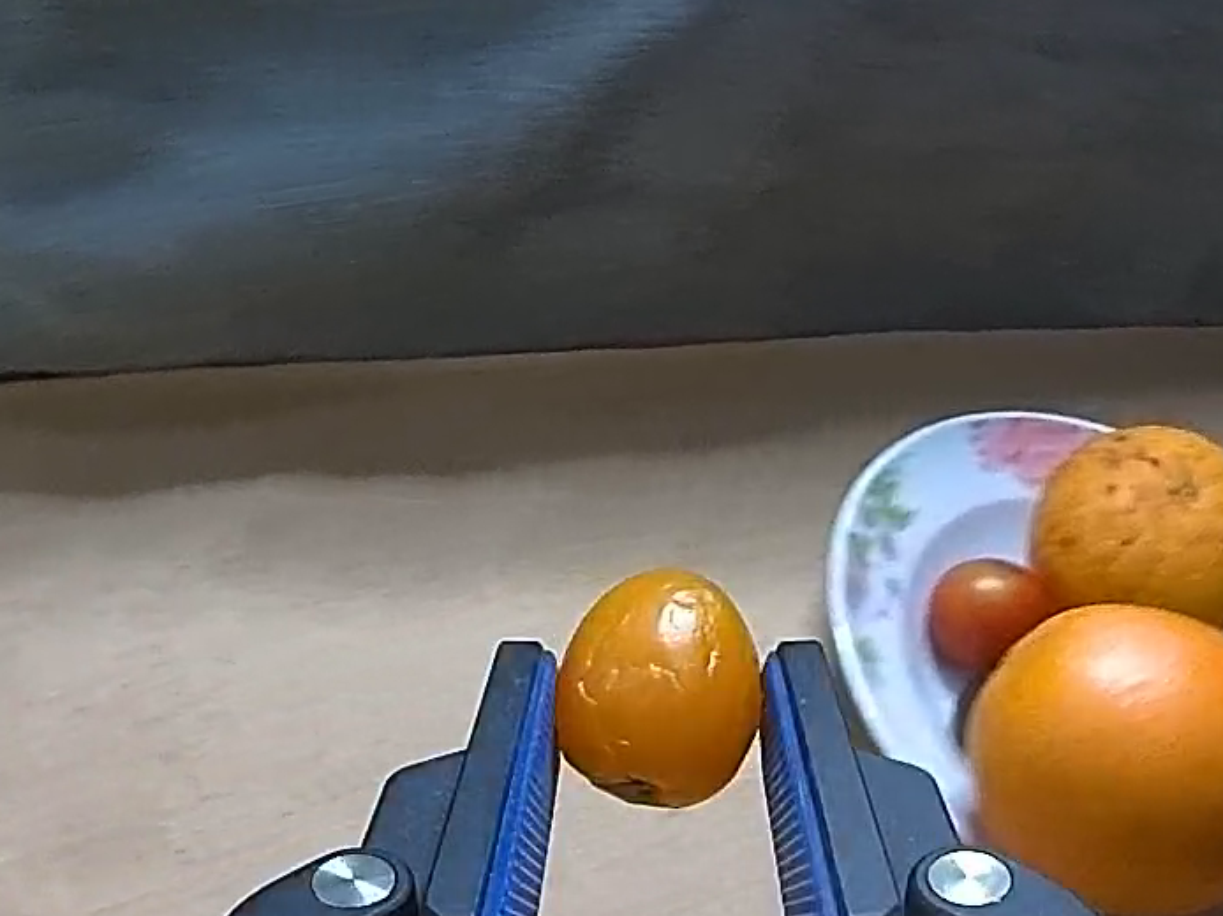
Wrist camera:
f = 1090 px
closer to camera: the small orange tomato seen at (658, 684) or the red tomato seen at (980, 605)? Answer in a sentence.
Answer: The small orange tomato is in front.
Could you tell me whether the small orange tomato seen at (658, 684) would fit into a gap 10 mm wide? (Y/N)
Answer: N
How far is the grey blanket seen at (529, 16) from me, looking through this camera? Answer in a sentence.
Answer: The depth is 254 mm.
